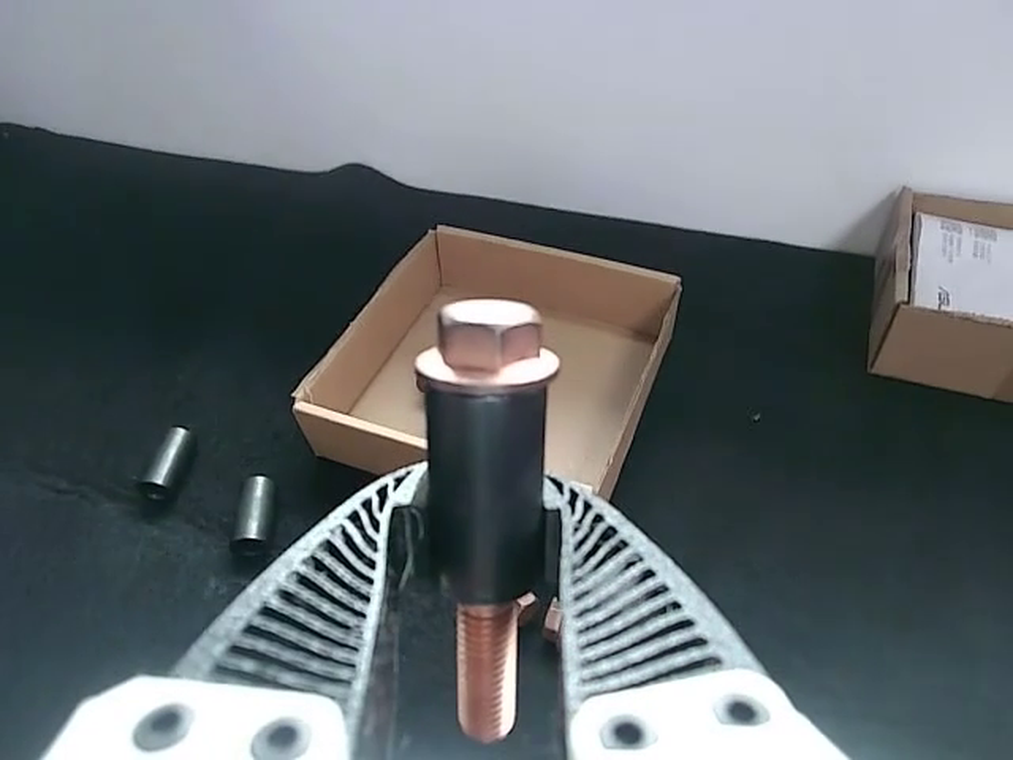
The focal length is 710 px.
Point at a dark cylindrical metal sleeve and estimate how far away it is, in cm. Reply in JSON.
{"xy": [486, 439], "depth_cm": 11.1}
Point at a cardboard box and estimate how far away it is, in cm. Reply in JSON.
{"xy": [607, 312], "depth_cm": 42.6}
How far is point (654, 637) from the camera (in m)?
0.092
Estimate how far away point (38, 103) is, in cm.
65.8
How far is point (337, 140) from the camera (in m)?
0.569
